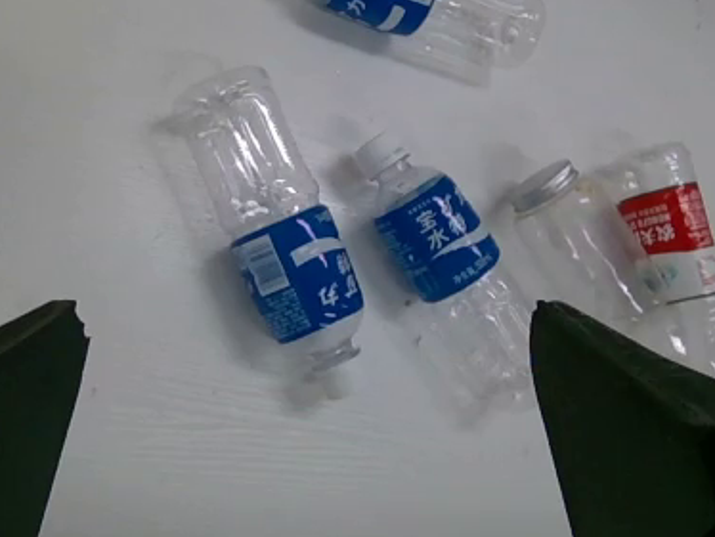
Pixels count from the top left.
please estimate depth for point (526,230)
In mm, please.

595 millimetres

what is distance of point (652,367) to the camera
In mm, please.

105 millimetres

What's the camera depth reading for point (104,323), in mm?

435 millimetres

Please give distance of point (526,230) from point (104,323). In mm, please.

330 millimetres

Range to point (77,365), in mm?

149 millimetres

